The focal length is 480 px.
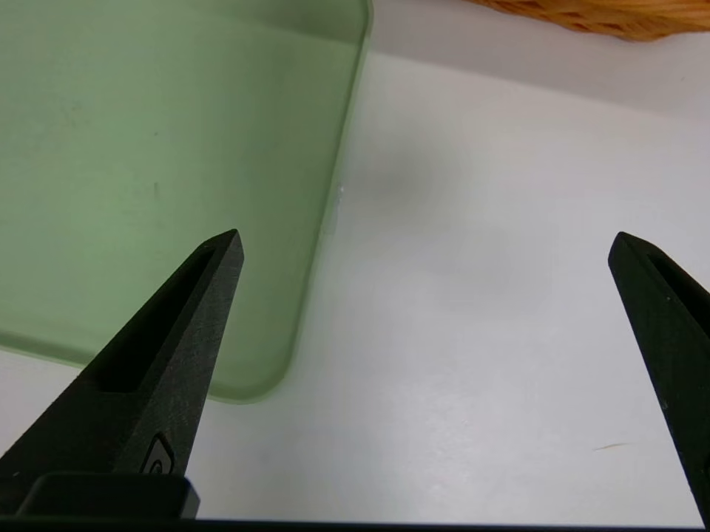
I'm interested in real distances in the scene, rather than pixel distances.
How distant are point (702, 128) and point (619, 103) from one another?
0.054 metres

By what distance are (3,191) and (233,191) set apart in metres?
0.142

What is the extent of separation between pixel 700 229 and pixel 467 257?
146 mm

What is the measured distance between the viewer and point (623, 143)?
0.941ft

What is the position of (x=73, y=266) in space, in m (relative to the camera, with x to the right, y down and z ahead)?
(-0.171, 0.000, 0.302)

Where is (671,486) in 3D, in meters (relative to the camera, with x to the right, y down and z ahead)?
(0.195, 0.137, 0.282)

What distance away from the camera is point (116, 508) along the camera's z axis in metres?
0.055

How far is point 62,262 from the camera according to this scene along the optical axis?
0.992 ft

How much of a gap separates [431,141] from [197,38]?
0.157m

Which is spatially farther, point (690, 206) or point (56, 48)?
point (56, 48)

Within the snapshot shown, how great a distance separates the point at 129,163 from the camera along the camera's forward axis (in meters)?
0.301

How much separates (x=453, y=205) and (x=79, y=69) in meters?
0.244

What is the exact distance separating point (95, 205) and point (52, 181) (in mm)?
31

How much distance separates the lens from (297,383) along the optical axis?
0.296 meters

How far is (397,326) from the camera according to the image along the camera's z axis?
0.961ft

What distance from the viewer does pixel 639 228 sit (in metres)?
0.286

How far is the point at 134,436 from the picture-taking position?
6.8 centimetres

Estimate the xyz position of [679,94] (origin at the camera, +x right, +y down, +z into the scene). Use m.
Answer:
(0.202, -0.107, 0.285)

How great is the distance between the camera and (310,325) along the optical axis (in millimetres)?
296
